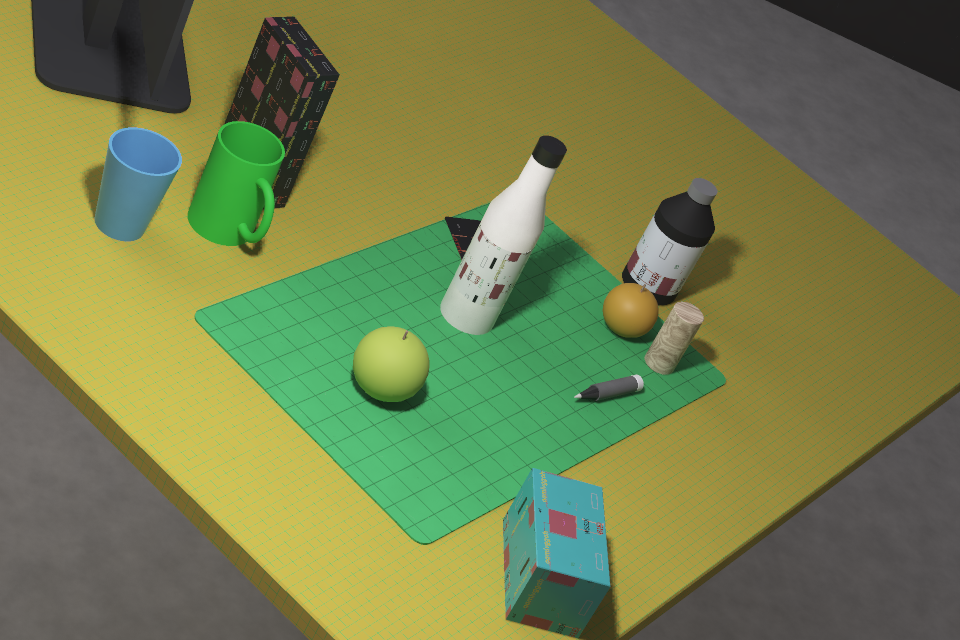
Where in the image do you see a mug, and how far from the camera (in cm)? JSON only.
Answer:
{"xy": [237, 185], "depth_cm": 205.0}

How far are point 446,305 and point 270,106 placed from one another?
10.74 inches

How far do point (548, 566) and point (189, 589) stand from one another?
1.292 m

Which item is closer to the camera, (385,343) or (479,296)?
(385,343)

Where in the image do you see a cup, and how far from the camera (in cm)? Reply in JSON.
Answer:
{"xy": [134, 181], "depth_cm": 198.5}

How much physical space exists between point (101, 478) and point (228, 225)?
3.655 feet

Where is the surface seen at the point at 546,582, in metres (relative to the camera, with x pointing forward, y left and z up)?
(1.823, -0.059, -0.232)

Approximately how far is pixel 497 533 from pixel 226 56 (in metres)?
0.722

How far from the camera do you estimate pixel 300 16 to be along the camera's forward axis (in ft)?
8.135

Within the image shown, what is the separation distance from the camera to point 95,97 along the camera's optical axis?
219.7cm

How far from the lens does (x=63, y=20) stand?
226.8 centimetres

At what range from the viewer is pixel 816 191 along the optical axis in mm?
2639

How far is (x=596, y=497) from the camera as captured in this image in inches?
75.17

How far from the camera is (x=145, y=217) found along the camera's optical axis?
2.028m

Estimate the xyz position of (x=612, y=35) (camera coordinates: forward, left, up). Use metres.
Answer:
(2.741, -0.176, 0.378)

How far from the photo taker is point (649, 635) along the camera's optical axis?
3.298 metres

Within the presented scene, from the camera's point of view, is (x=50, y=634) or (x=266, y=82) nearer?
(x=266, y=82)

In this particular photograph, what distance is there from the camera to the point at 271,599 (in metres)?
1.797

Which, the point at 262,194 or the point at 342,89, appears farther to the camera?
the point at 342,89
